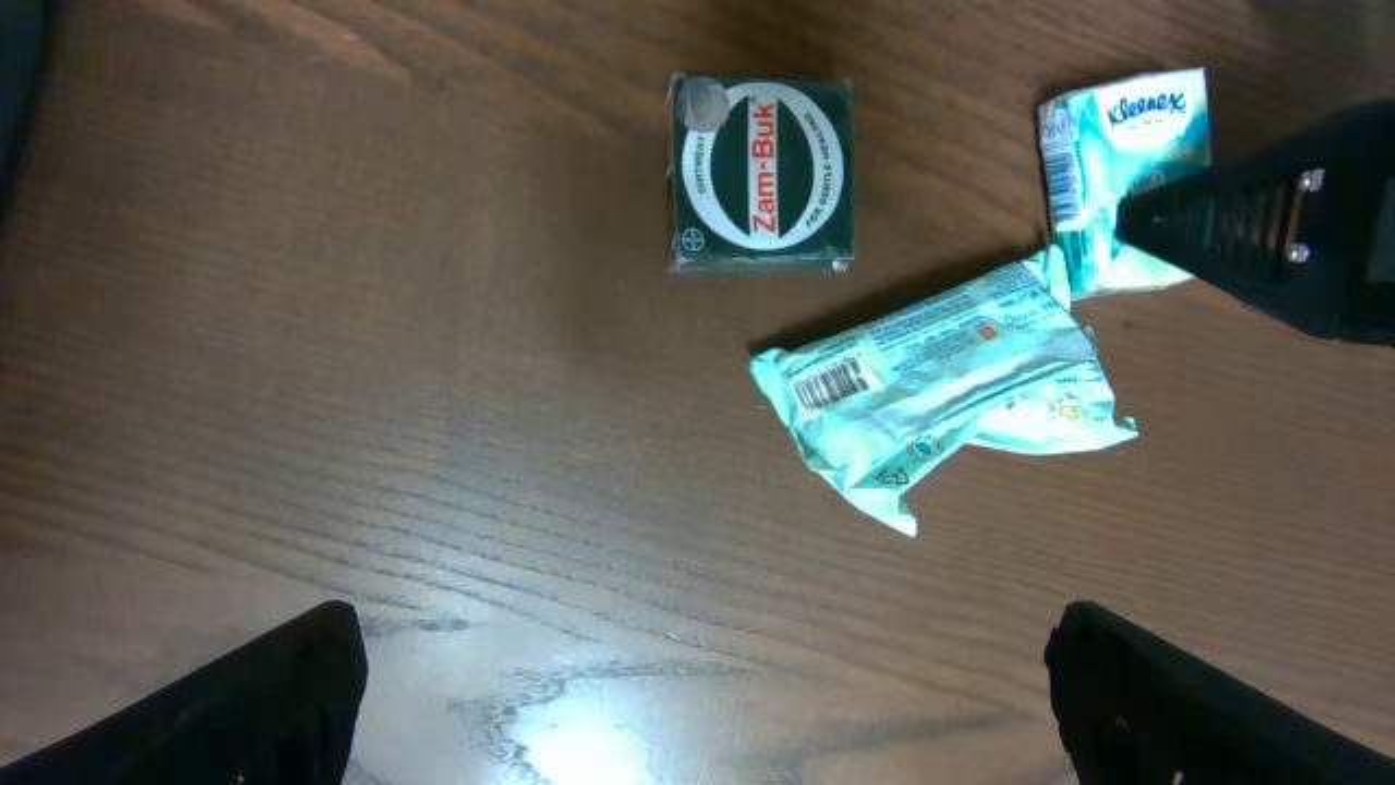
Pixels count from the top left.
For the log: distance between the green Zam-Buk box at (763,129) and the teal packet at (1125,129), in centimeters? Answer: Approx. 13.5 centimetres.
Can the hand, opened 2.8 centimetres, get around the green Zam-Buk box? Reply YES or NO. Answer: NO.
How far does the camera sit from the green Zam-Buk box, in centimeters? Answer: Approx. 23.8 centimetres.
